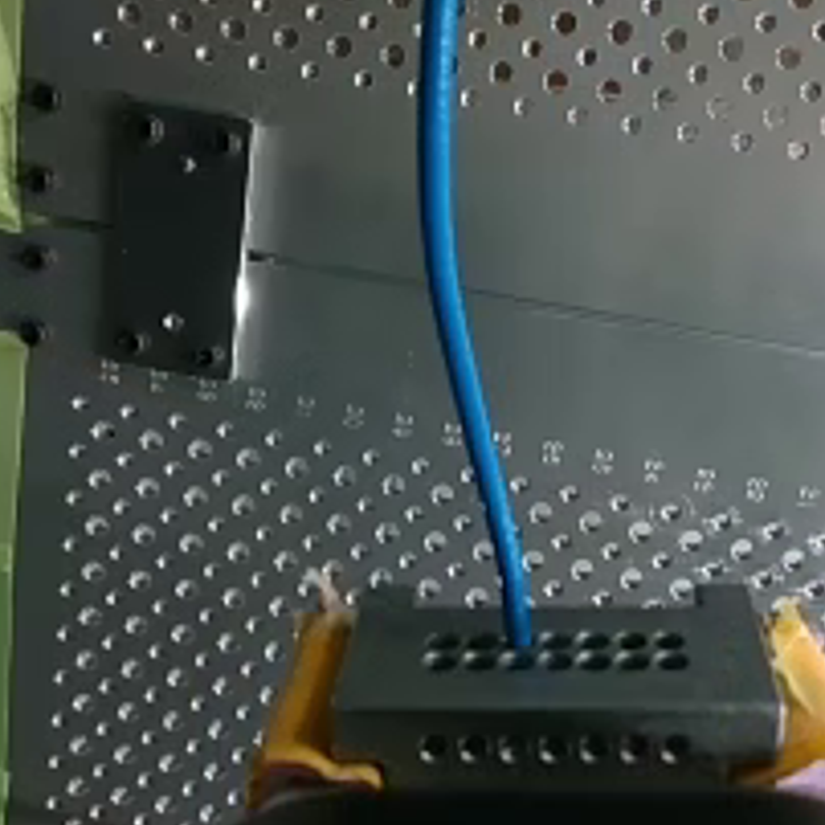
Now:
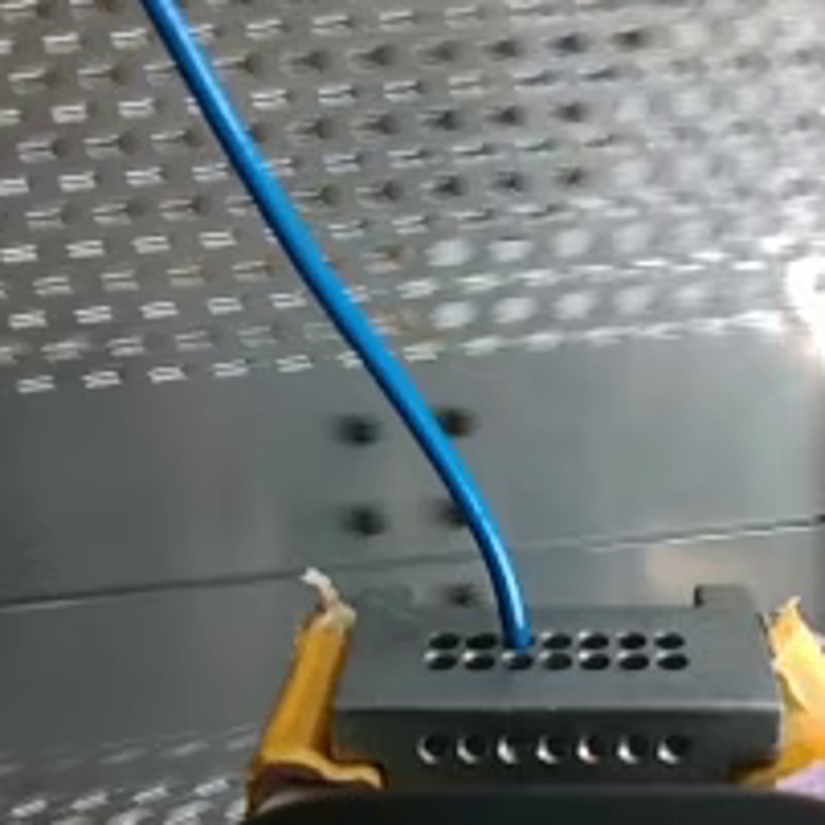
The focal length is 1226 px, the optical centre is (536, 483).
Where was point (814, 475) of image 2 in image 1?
out of view
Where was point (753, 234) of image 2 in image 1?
out of view
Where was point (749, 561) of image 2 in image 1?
out of view
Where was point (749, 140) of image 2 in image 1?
out of view
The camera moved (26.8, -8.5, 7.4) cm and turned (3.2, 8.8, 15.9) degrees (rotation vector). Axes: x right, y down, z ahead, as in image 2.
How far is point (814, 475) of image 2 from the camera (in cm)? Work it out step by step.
In image 1: out of view, so can't triangulate
Depth by eye ≈ 41.7 cm
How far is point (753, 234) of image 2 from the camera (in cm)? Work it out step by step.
In image 1: out of view, so can't triangulate
Depth by eye ≈ 39.9 cm
